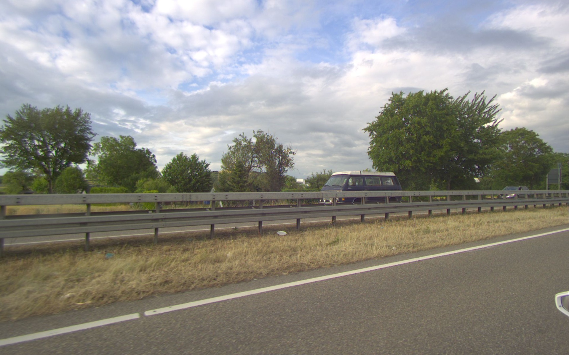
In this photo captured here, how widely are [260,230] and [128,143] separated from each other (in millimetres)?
63493

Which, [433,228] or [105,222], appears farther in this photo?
[433,228]

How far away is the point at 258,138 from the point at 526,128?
3951 cm

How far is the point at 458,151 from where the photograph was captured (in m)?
32.4

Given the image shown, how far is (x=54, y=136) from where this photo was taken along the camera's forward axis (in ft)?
146

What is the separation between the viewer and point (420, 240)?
6998 millimetres

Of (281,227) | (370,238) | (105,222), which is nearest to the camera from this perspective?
(105,222)

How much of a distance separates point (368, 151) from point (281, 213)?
25045 millimetres

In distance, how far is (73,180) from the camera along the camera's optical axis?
124ft

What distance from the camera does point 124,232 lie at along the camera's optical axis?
25.9ft

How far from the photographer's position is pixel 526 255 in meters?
5.97

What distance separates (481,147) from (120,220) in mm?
34282

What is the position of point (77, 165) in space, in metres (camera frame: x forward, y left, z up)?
(38.28, 27.50, 1.75)

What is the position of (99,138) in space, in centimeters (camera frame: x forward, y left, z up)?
(5974, 3827, 808)

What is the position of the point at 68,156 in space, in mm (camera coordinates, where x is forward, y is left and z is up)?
(46342, 34733, 3539)

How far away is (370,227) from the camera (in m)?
8.44

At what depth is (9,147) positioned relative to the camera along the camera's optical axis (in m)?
41.8

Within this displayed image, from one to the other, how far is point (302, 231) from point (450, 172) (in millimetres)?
30374

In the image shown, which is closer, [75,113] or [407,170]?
[407,170]

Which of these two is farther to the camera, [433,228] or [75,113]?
[75,113]

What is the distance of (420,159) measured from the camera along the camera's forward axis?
3003 cm

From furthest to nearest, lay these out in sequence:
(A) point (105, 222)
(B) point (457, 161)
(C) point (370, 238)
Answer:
(B) point (457, 161) > (C) point (370, 238) > (A) point (105, 222)

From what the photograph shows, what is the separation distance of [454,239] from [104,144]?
65.6 meters
